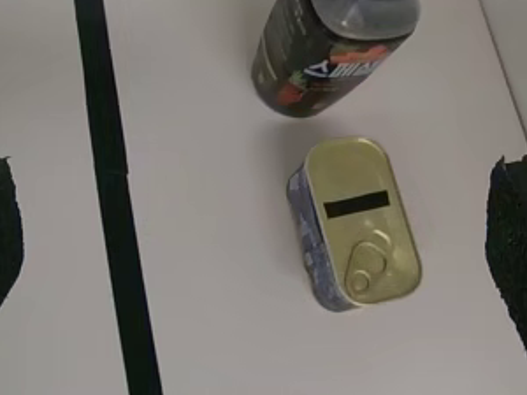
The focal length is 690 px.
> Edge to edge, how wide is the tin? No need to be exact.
7 cm
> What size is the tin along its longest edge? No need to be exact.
10 cm
